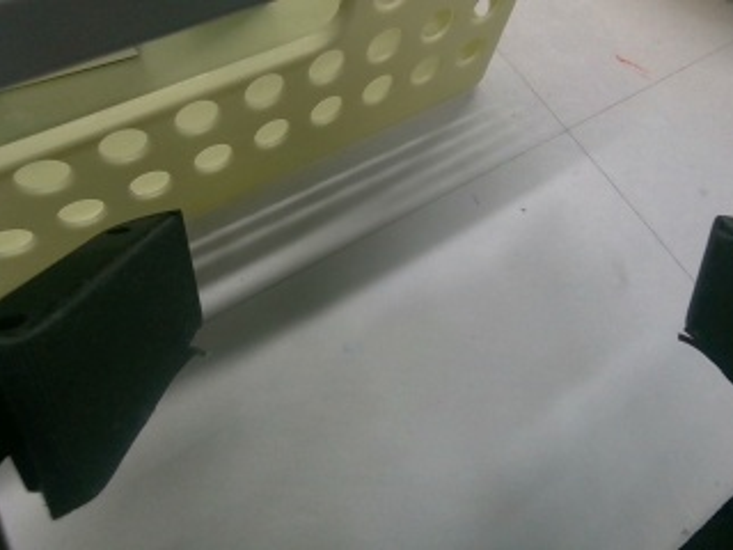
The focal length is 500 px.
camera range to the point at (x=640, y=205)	14.9 centimeters
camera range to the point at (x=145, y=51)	15.8 centimeters
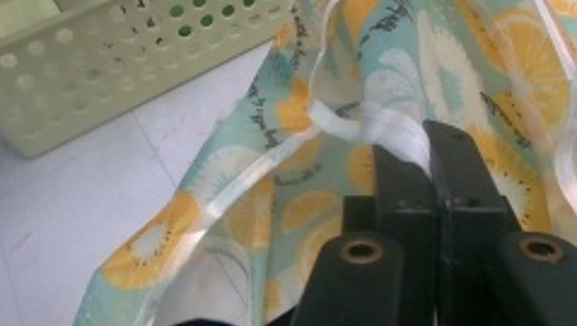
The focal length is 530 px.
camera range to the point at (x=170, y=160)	32.1 centimeters
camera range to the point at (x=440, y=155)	9.2 centimeters
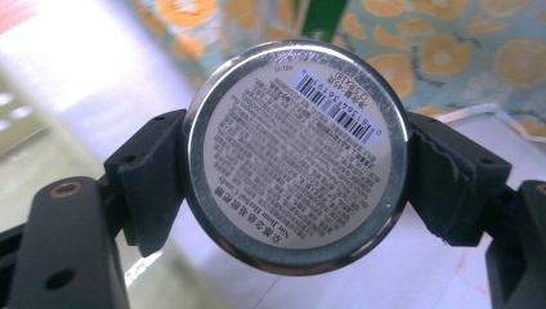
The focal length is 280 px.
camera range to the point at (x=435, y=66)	26.5 centimeters
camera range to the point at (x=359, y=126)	7.6 centimeters
